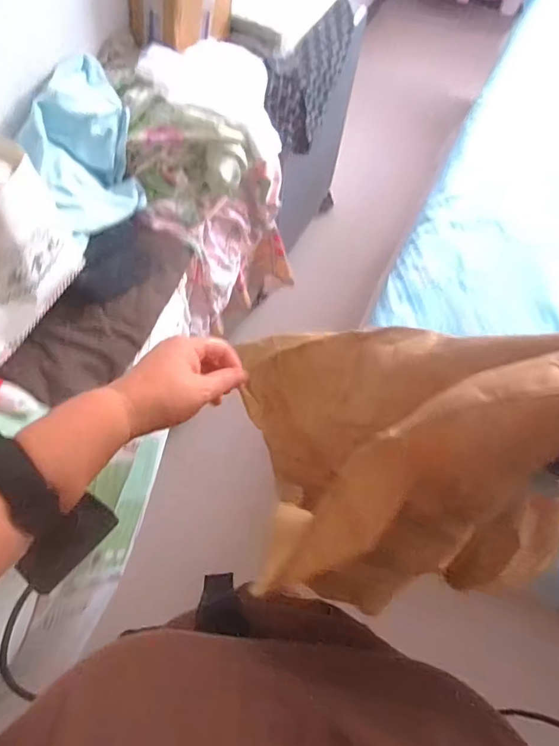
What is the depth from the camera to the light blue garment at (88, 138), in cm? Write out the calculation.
Edges: (47, 76), (132, 216)
Actual span across the line of sight ≈ 27.4 cm
Span in pixels = sqrt((132 - 47)^2 + (216 - 76)^2) = 164 px
Focal length ≈ 470 px
Distance = focal length * actual span / span in pixels = 470 * 27.4 / 164 = 78.5 cm
